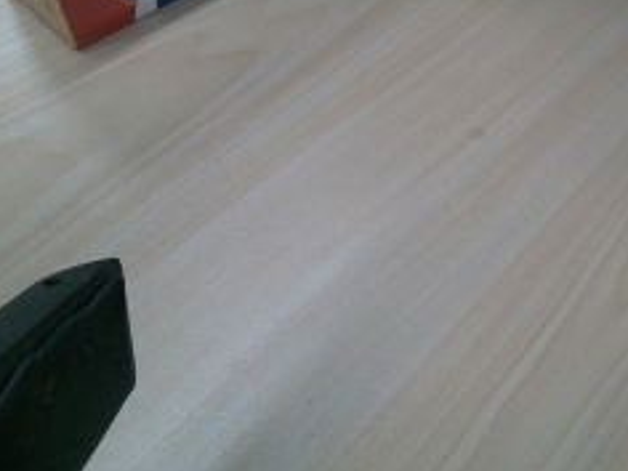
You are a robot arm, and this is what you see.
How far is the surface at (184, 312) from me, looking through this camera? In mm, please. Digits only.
178
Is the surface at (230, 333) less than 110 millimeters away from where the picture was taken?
No
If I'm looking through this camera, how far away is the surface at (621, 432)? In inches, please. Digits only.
6.6
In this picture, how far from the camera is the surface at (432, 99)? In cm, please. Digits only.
22.8
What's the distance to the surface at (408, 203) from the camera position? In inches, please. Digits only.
8.0
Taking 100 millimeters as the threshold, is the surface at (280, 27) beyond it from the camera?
Yes
